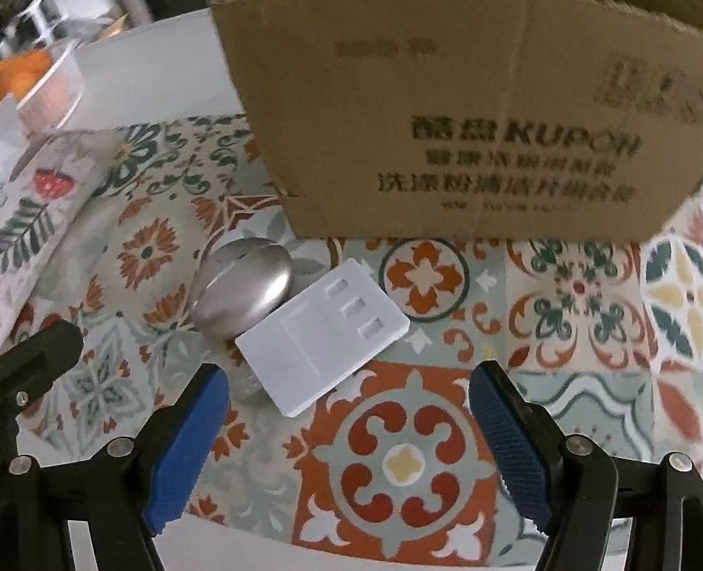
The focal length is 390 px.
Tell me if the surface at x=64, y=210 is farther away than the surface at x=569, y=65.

Yes

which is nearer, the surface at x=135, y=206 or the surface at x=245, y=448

The surface at x=245, y=448

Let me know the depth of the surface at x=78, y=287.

0.236 m

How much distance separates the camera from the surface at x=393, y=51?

0.108 m

